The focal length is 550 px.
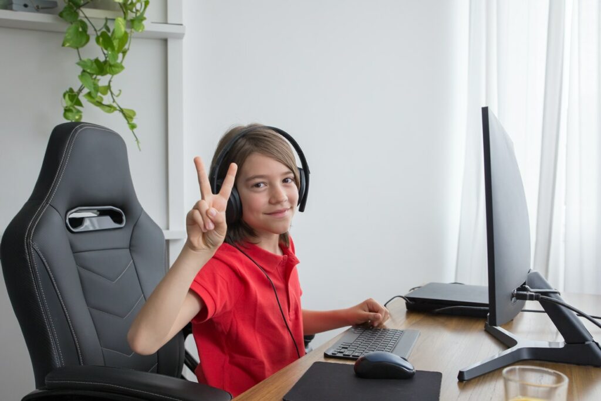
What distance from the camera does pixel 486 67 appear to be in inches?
96.8

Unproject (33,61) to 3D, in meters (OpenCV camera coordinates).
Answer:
(-0.97, -0.50, 2.00)

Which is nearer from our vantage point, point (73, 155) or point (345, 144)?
point (73, 155)

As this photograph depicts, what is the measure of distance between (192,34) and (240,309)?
1430mm

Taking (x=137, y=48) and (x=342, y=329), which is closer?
(x=137, y=48)

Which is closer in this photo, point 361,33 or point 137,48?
point 137,48

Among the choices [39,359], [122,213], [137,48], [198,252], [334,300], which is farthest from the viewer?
[334,300]

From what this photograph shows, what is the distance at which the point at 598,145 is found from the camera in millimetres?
2270

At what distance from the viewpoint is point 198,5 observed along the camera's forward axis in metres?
2.22

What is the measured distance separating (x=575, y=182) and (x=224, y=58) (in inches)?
60.7

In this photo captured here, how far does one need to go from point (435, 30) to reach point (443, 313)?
5.25 ft

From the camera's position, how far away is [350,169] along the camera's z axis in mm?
2486

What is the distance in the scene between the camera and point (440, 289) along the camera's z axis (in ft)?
5.11

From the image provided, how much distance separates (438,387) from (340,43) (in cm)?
190

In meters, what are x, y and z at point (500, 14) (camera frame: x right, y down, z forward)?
(0.88, -0.81, 2.42)

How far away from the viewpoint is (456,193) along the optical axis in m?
2.60

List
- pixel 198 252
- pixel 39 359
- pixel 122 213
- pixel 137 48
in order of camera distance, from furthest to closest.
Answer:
pixel 137 48 > pixel 122 213 > pixel 39 359 > pixel 198 252

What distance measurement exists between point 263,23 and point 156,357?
1517mm

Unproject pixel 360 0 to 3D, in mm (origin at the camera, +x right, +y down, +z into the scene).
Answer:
(269, -898, 2477)

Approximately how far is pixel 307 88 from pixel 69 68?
95 cm

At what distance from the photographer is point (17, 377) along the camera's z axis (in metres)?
2.02

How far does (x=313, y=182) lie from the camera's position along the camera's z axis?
96.1 inches

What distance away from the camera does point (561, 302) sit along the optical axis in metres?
1.00
